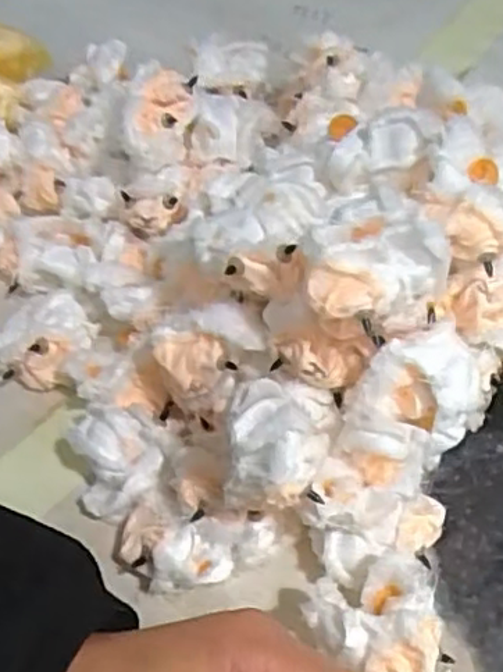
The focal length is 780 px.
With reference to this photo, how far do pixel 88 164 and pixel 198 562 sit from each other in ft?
0.916

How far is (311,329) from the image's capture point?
14.81 inches

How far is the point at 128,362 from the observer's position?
42.4 centimetres

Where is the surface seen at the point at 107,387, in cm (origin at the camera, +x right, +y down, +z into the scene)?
(-7.6, 2.8, 42.1)

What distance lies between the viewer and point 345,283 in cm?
33.5

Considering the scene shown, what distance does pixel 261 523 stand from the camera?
0.356 metres

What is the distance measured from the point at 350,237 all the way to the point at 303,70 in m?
0.245

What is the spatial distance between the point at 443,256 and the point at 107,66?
0.331 meters

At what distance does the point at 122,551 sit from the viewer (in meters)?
0.370

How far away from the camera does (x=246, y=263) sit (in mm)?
364

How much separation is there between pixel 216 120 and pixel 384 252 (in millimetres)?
189

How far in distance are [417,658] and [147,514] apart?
0.142 meters

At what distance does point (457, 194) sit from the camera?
0.361 meters

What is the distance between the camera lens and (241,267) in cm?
36.5

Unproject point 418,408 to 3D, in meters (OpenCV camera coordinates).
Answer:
(0.077, 0.034, 0.356)

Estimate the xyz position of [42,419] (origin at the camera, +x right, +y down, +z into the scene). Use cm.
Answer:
(-11.5, 4.7, 43.7)

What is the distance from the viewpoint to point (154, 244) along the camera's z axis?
46.4cm
